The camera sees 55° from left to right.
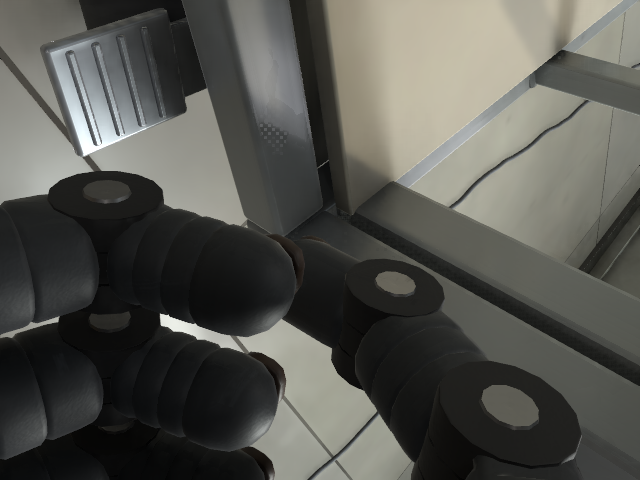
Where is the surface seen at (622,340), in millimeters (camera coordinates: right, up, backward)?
(93, -31, -189)

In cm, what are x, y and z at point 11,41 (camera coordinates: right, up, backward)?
(-14.2, 9.1, -28.1)

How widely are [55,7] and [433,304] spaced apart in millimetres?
258

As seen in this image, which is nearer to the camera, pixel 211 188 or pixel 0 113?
pixel 0 113

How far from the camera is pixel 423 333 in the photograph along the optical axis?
0.10m

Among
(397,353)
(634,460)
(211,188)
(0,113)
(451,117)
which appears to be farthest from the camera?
(211,188)

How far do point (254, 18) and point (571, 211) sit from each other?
2.957 feet

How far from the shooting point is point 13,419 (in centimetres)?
8.6

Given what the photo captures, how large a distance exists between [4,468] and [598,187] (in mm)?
1072

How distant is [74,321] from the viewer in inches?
3.88

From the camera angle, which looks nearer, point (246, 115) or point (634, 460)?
point (634, 460)

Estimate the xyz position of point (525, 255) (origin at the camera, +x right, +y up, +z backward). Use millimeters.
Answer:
(73, -6, -219)

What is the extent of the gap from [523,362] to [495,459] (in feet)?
0.37

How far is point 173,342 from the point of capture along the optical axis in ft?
0.32

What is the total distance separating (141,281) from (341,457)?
71.8 centimetres

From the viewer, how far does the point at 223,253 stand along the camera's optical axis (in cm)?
8.2

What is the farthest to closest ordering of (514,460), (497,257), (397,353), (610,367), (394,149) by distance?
(394,149)
(497,257)
(610,367)
(397,353)
(514,460)

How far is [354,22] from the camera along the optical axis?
201 mm

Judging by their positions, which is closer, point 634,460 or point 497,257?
point 634,460

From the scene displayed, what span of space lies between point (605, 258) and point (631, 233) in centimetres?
7.7

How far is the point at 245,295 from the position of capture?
0.264 feet

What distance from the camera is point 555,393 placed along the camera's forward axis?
0.10 meters

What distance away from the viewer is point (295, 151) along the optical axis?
223mm
